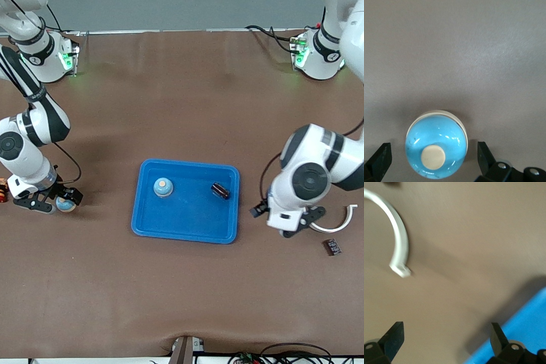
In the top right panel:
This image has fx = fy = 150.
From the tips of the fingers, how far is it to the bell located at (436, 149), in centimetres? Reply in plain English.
Straight-line range from the fingertips to the bell located at (436, 149): 4.4 cm.
